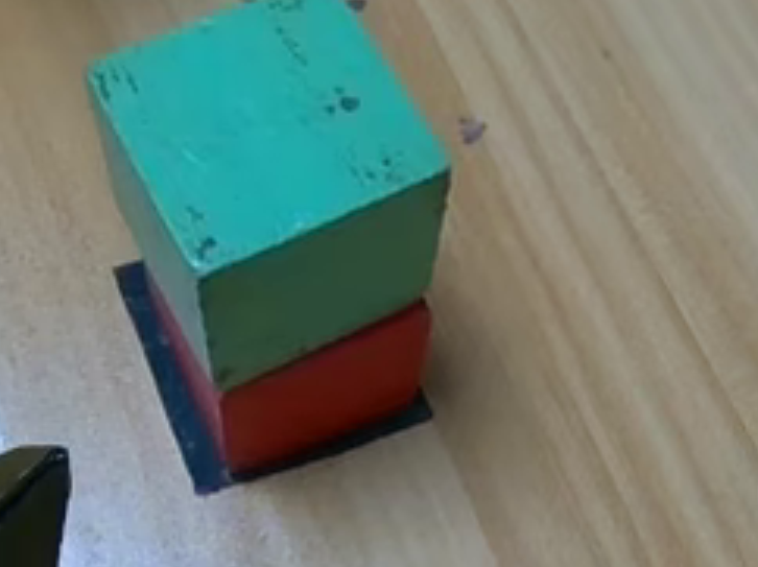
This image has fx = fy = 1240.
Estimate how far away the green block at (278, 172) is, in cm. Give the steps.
Physical span ≈ 5.4 cm
Edges: (206, 19), (354, 331)
Apparent span = sqrt((354 - 206)^2 + (331 - 19)^2) = 345 px
Depth = focal length * physical span / apparent span = 1240 * 5.4 / 345 = 19.4 cm
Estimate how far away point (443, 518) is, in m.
0.240
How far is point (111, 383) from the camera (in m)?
0.249
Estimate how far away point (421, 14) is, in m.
0.290
